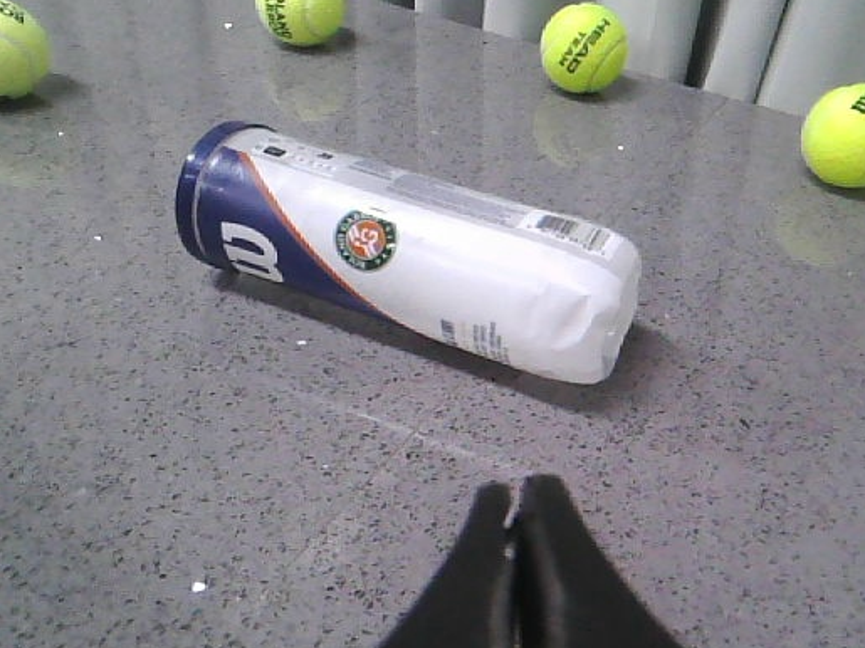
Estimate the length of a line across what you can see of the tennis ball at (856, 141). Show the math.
Physical size: about 6.5 cm
Endpoints: (856, 84), (856, 187)
Size in pixels = 187 - 84 = 103 px
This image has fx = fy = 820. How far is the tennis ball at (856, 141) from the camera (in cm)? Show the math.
Distance from the camera = focal length * physical size / size in pixels = 820 * 6.5 / 103 = 51.7 cm
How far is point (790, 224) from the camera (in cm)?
52.0
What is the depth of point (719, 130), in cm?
61.9
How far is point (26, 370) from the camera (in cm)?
36.5
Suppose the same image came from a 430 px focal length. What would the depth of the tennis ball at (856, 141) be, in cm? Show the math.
Distance from the camera = focal length * physical size / size in pixels = 430 * 6.5 / 103 = 27.1 cm
